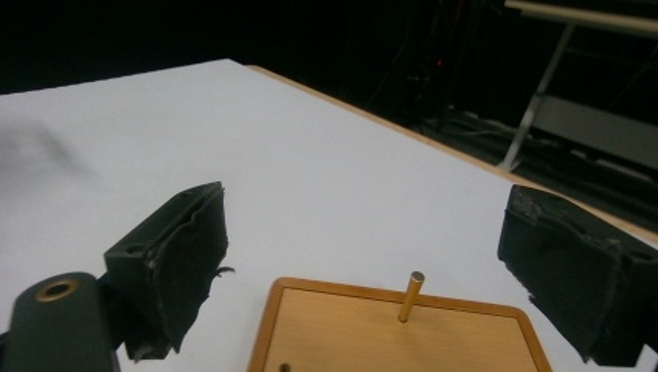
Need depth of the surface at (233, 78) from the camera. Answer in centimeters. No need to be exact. About 60 cm.
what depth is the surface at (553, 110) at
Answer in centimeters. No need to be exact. About 145 cm.
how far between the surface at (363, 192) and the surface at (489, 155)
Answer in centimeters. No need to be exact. About 162 cm.
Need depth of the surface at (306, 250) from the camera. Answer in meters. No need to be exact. About 0.28 m.
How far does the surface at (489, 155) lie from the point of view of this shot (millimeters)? About 1752 mm.
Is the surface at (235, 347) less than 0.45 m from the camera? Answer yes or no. Yes.
